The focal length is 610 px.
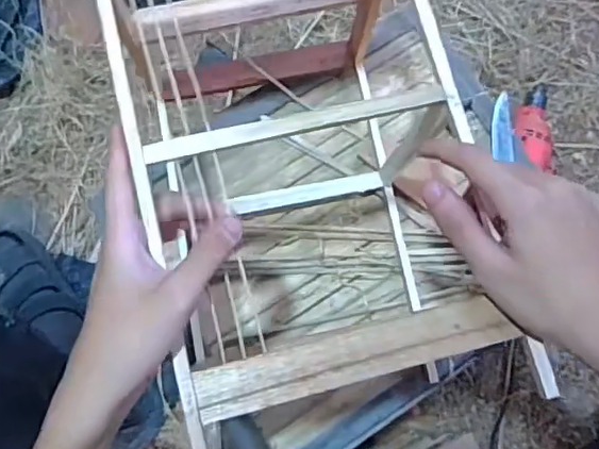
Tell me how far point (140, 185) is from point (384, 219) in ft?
0.981

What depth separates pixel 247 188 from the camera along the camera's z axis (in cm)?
62.0

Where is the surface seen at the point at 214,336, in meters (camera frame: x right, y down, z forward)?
(-0.082, 0.108, 0.596)

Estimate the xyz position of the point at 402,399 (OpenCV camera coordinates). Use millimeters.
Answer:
(96, 162, 579)

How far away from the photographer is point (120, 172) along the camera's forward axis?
1.196ft

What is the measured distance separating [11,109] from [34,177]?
11.2 centimetres

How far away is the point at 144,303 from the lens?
1.062ft

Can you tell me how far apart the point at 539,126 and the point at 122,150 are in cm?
78.9

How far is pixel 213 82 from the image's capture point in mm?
596

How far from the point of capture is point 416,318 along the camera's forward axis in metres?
0.366

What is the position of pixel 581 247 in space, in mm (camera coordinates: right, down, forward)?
(158, 12, 345)

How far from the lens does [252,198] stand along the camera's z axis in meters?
0.591

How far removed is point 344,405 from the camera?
1.902 feet

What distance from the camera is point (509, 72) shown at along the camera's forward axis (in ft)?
3.302

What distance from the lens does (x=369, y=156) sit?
62.0cm
